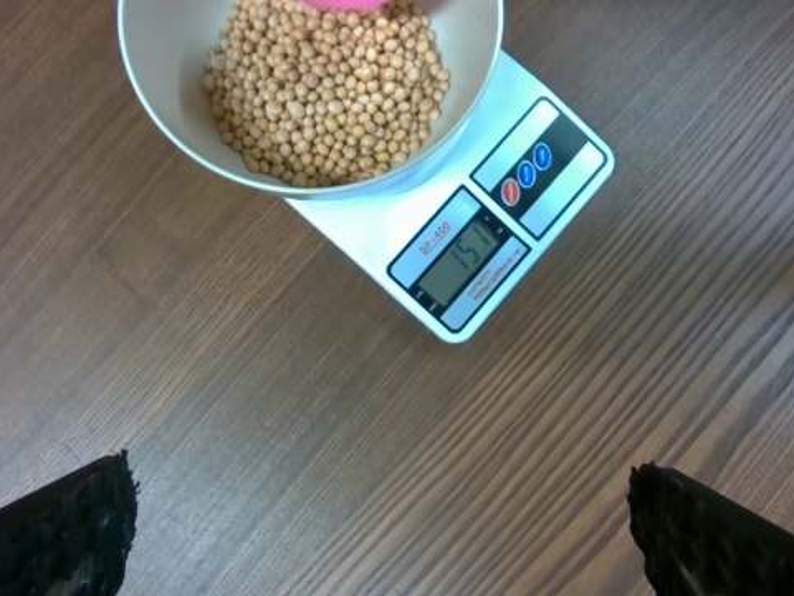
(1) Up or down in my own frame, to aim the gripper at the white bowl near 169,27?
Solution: Move up.
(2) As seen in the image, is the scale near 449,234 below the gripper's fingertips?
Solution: No.
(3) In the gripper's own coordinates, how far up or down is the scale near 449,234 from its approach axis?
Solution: Shift 1.1 in down.
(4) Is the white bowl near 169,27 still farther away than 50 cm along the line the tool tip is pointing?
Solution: No.
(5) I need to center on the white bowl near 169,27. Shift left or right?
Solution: Left, that's it.
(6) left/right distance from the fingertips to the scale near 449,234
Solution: That's 1.2 in to the right.
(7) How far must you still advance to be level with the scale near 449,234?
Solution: 8.6 in in the pointing direction.
